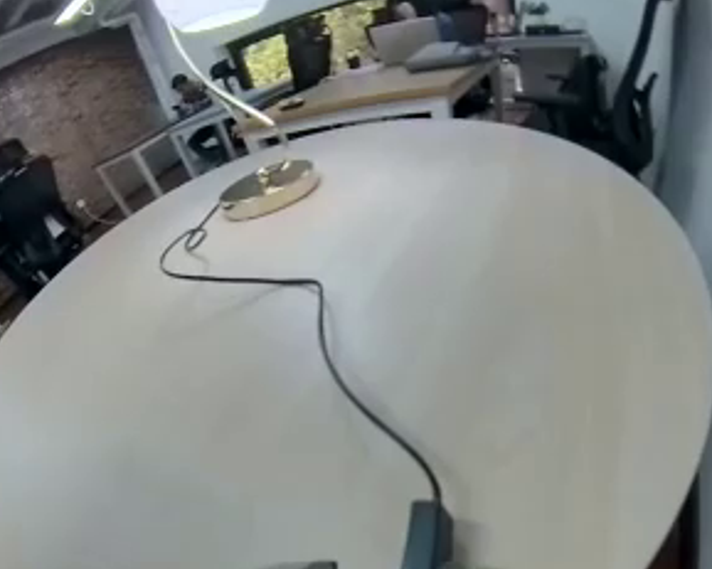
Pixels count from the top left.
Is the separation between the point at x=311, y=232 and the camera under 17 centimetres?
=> no
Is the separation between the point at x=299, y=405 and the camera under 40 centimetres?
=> yes
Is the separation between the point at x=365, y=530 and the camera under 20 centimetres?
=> yes
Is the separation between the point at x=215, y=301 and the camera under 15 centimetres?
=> no
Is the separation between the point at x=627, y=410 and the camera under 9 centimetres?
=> no
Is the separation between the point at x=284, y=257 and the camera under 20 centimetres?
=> no
